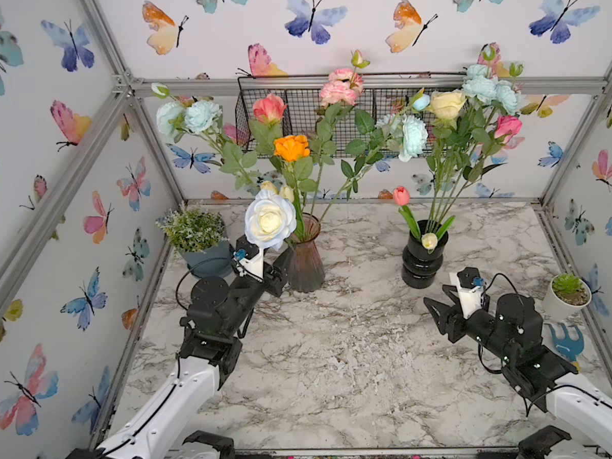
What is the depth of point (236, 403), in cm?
84.7
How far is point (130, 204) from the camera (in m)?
1.017
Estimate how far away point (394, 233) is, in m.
1.154
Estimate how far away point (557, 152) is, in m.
1.131
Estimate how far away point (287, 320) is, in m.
0.969
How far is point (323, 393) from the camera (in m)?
0.859
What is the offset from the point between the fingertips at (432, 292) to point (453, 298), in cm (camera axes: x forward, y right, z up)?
-0.5, 4.2, -1.2
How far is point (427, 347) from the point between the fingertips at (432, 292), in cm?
19.1
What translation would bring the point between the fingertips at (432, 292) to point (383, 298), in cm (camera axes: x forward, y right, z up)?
20.1, -8.3, -4.5
